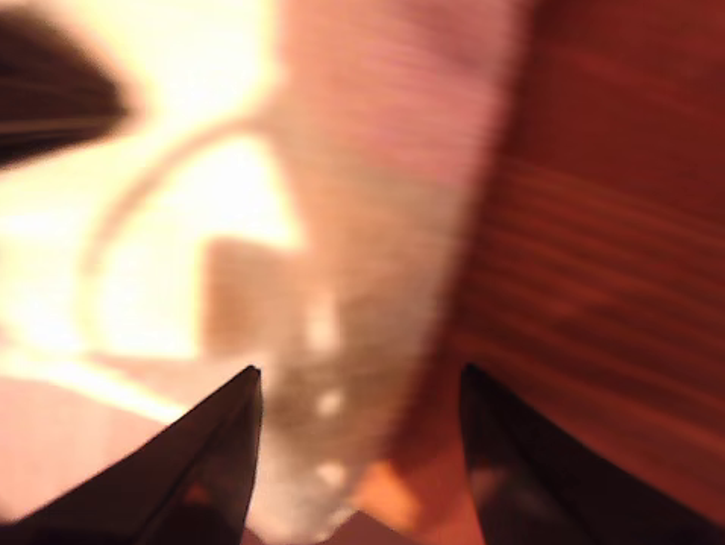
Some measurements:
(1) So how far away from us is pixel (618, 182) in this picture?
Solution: 11.4 cm.
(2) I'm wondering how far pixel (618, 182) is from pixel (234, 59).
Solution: 7.4 cm.
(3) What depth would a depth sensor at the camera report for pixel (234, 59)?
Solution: 13.2 cm.
